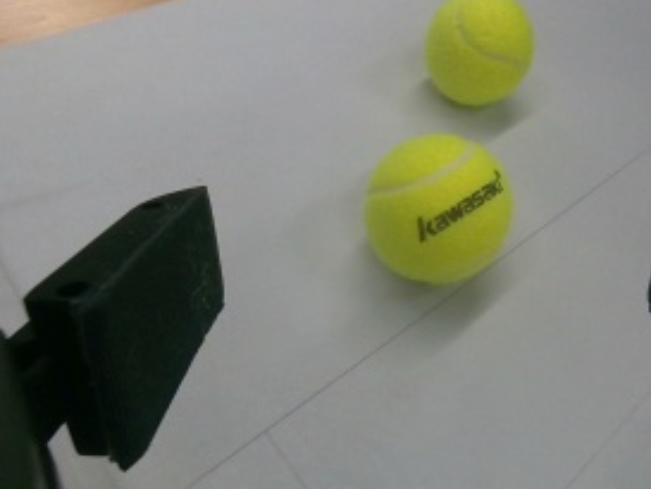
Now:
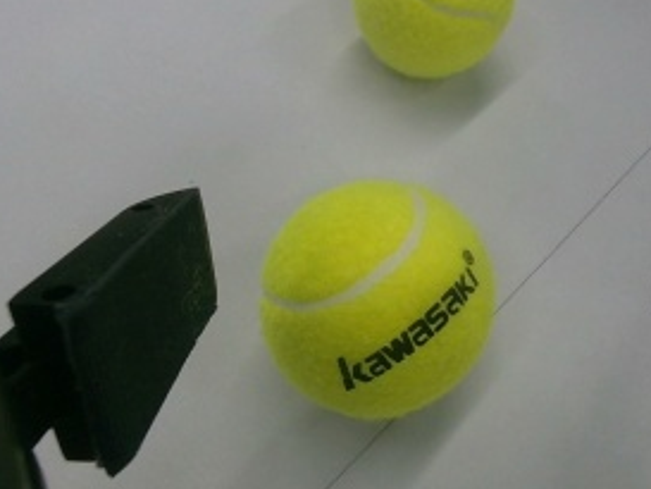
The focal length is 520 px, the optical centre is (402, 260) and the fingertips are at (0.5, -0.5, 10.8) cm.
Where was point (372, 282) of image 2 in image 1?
[441, 173]
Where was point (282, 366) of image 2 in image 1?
[379, 232]
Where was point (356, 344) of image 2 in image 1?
[430, 208]
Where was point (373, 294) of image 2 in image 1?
[442, 180]
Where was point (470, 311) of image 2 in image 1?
[497, 203]
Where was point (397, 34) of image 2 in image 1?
[453, 69]
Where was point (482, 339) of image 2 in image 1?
[504, 227]
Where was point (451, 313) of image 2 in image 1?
[486, 199]
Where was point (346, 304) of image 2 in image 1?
[426, 185]
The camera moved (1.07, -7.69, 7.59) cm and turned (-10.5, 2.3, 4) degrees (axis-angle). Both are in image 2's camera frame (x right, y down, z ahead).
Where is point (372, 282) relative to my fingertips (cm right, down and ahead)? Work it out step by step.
Match in image 1: (441, 173)
Lens distortion: small
Corrected for the turn = (441, 173) rotated by (10.5, -2.3, -4) degrees = (412, 69)
Parallax in y = 69 - 282 = -213 px
Pixels from centre = 69 - 260 = -191 px
Depth = (focal length × move down - pixels from centre × move ahead) / parallax = (520 × (-7.69) - (-191) × 7.59) / (-213) = (-3998.8 - (-1449.69)) / (-213) = -2549.11 / (-213) = 12.0 cm
Right of the camera = (x - centre x) × depth / focal length = (372 - 402) × 12.0 / 520 = -0.7 cm
Down from the camera = (y - centre y) × depth / focal length = (282 - 260) × 12.0 / 520 = 0.5 cm
Offset = (right, down, depth) - fingertips = (-0.7, 0.5, 12.0) - (0.5, -0.5, 10.8) = (-1.2, 1.0, 1.2) cm
Between the fingers? maybe
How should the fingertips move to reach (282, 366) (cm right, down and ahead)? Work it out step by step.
Match in image 1: (379, 232)
Lens distortion: small
Corrected for the turn = (379, 232) rotated by (10.5, -2.3, -4) degrees = (352, 137)
Parallax in y = 137 - 366 = -229 px
Pixels from centre = 137 - 260 = -123 px
Depth = (focal length × move down - pixels from centre × move ahead) / parallax = (520 × (-7.69) - (-123) × 7.59) / (-229) = (-3998.8 - (-933.57)) / (-229) = -3065.23 / (-229) = 13.4 cm
Right of the camera = (x - centre x) × depth / focal length = (282 - 402) × 13.4 / 520 = -3.1 cm
Down from the camera = (y - centre y) × depth / focal length = (366 - 260) × 13.4 / 520 = 2.7 cm
Offset = (right, down, depth) - fingertips = (-3.1, 2.7, 13.4) - (0.5, -0.5, 10.8) = (-3.6, 3.2, 2.6) cm
Between the fingers? no
